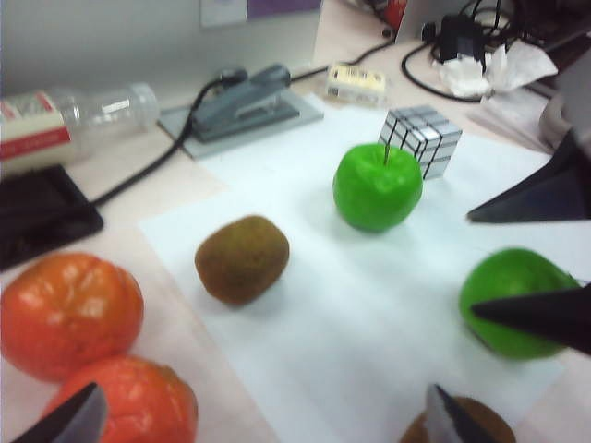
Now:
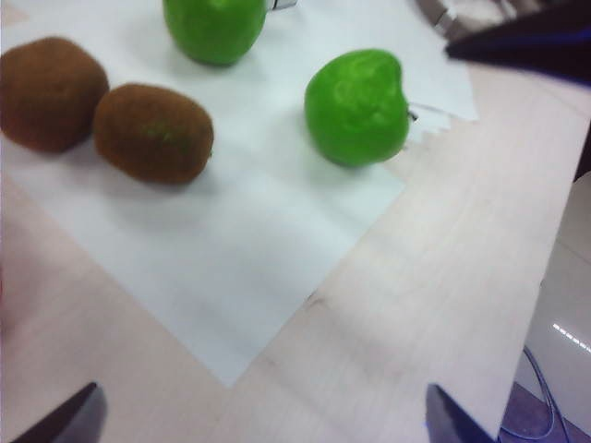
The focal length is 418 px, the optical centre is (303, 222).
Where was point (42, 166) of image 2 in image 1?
[228, 317]
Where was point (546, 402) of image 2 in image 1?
out of view
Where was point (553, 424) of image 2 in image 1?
out of view
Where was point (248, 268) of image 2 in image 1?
out of view
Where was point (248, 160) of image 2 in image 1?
[398, 324]
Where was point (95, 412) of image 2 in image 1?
on the gripper
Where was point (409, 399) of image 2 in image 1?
out of view
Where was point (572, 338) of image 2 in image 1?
out of view
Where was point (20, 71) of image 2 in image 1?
[231, 245]
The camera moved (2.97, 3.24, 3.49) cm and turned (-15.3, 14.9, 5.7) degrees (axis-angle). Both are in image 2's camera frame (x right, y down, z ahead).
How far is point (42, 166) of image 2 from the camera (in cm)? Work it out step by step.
Same point in image 1: (228, 317)
Lens distortion: small
Corrected for the turn = (228, 317) rotated by (15.3, -14.9, -5.7) degrees = (116, 219)
Shift in x = 116 - 42 = 74 px
Pixels from centre = 116 - 303 = -187 px
Depth = (focal length * move right - pixels from centre * move ahead) / shift = (418 * 2.97 - (-187) * 3.49) / 74 = (1241.46 - (-652.63)) / 74 = 1894.09 / 74 = 25.6 cm
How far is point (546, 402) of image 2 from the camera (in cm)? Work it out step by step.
Same point in image 1: out of view, so can't triangulate
Depth ≈ 108.7 cm
